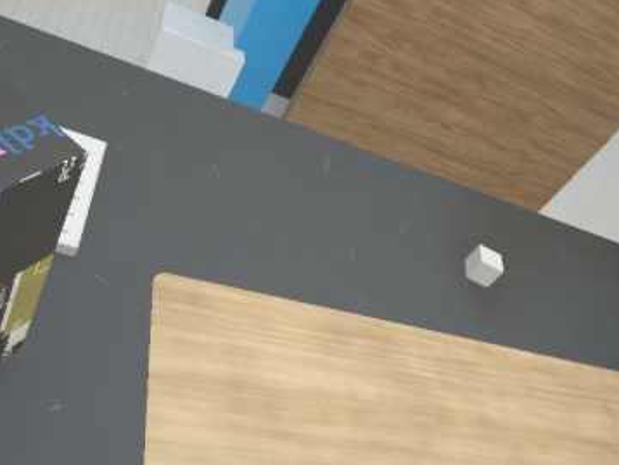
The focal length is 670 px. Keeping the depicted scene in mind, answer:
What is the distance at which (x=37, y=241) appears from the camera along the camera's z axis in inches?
13.61

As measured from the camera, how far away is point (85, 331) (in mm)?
464

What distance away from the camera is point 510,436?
59.2 centimetres

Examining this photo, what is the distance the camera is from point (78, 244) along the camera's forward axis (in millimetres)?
497

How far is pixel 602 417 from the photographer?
673mm
